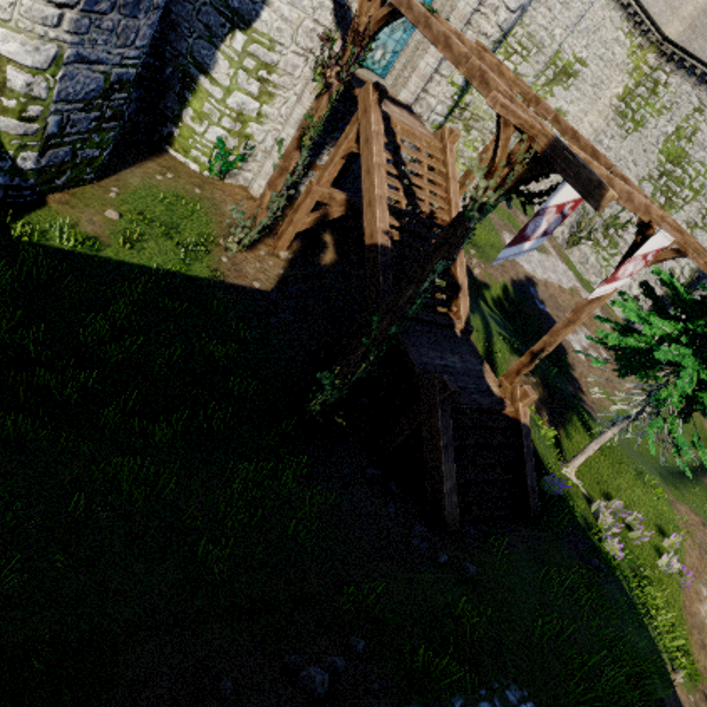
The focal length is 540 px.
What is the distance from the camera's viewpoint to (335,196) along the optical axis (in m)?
15.9

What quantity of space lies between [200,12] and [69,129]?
5946 mm

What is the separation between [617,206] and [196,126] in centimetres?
2962

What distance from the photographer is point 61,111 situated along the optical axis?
449 inches

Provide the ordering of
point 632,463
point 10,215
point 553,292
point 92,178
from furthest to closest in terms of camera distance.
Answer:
point 553,292
point 632,463
point 92,178
point 10,215

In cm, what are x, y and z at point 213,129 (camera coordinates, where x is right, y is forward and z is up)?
(-423, 1671, 689)

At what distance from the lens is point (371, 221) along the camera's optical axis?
525 inches

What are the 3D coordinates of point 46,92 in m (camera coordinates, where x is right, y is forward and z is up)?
(-5.93, 10.80, 5.08)

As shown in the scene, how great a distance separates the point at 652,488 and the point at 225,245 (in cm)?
1627

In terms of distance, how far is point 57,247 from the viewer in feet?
39.4

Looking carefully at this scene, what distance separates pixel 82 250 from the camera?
12361 millimetres

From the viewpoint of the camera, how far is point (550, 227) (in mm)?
9478

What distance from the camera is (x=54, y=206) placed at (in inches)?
504

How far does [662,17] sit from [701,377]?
30841 millimetres

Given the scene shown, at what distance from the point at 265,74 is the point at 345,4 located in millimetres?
2985

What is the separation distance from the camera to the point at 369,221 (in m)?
13.4

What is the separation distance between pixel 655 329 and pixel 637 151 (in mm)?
27206

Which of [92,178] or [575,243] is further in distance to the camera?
[575,243]

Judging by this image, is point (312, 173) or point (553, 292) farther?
point (553, 292)

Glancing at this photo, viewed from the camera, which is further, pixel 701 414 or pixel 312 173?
pixel 701 414

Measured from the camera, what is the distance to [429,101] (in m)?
18.3

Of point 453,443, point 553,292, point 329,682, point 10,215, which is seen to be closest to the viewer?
point 329,682

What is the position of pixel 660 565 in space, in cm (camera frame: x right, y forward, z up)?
(932, 1565, -638)
